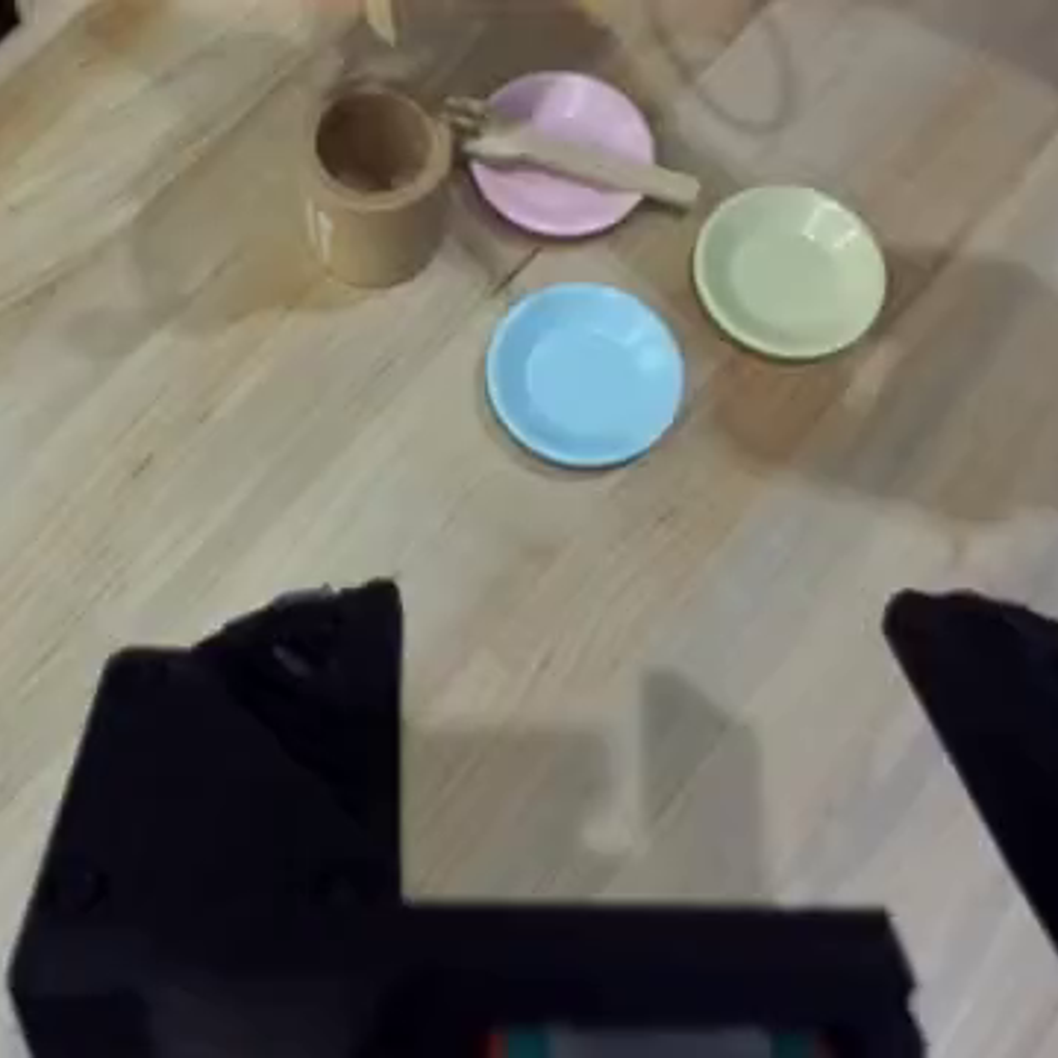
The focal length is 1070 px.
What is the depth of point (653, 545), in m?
0.421
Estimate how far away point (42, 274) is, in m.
0.443
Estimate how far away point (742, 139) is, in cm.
47.2
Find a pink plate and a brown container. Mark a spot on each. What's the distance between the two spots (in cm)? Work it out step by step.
Pink plate: at (568, 104), depth ≈ 46.4 cm
Brown container: at (377, 160), depth ≈ 42.8 cm
Gap across the image ≈ 9.0 cm
Depth gap = 46.4 − 42.8 = 3.6 cm
Total distance = √(gap across the image² + depth gap²) = √(9.0² + 3.6²) = 9.7 cm
